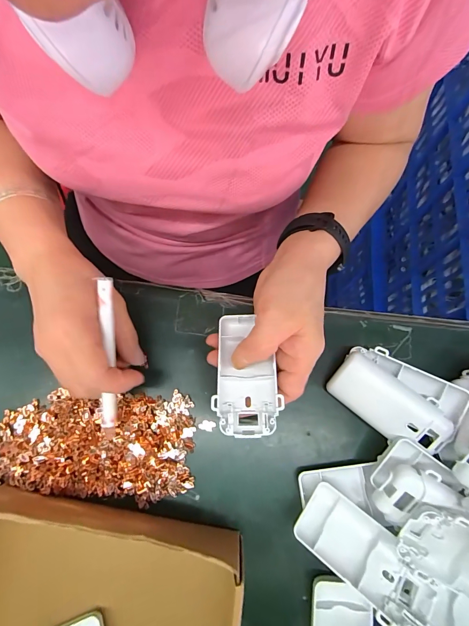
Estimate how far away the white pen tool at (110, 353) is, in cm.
23.7
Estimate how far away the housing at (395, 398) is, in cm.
26.3
